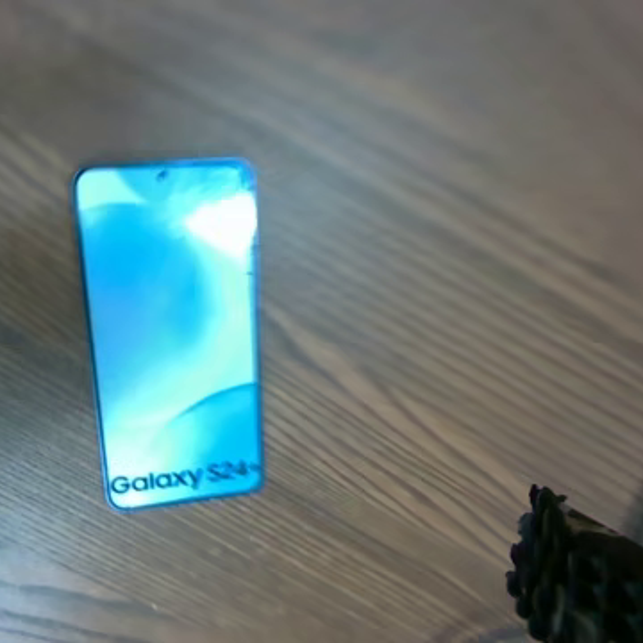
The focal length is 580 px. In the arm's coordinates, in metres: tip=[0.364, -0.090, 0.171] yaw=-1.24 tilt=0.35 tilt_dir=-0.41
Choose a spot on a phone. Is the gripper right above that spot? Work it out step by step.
Phone: at (168, 211)
Spot straight below the gripper: (156, 324)
Offset right in the image ~ 0.006 m
Offset up in the image ~ 0.049 m
Image right, in the arm's axes = (cos(yaw), sin(yaw)) = (cos(-1.24), sin(-1.24)) = (0.325, -0.946)
Image up, in the arm's axes = (-sin(yaw), cos(yaw)) = (0.946, 0.325)
Move = offset right * image right + offset up * image up = 0.006 * (0.325, -0.946) + 0.049 * (0.946, 0.325) = (0.048, 0.010) m
New position = tip + move = (0.364, -0.090) + (0.048, 0.010) = (0.412, -0.080) m
Length of the move = sqrt(0.048**2 + 0.010**2) = 0.049 m
Lined up (within 0.02 m)? 0.049 >= 0.02, so no
